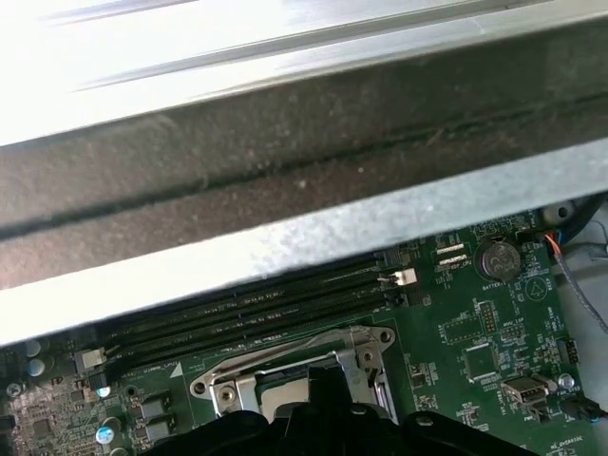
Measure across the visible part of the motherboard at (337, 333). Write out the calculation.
Actual span ≈ 25.3 cm
Edges: (61, 333), (567, 333)
Span in the image = 567 - 61 = 506 px
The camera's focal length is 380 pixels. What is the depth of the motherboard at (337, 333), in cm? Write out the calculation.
Depth = focal length · actual span / span in the image = 380 · 25.3 / 506 = 19.0 cm
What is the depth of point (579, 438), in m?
0.193
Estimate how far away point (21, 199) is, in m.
0.034
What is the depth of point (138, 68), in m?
0.204
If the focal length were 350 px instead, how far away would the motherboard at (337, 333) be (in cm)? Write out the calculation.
Depth = focal length · actual span / span in the image = 350 · 25.3 / 506 = 17.5 cm
